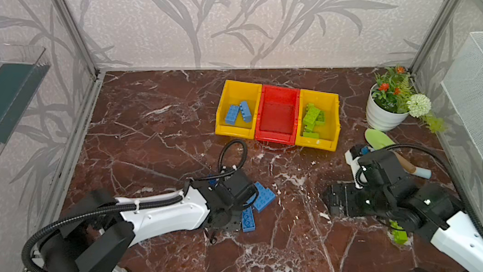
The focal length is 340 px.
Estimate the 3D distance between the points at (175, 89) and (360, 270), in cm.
77.6
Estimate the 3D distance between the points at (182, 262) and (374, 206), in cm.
47.4
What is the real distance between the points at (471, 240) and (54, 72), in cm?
110.0
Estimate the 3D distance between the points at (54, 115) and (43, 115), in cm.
5.1
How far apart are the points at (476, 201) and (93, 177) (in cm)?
109.5
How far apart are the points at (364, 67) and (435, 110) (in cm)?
27.9
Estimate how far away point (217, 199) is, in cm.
64.1
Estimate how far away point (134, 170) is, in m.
0.982
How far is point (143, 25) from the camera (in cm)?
113.0
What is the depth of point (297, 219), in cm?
88.8
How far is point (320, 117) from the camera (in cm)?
105.6
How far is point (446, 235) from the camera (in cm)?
49.8
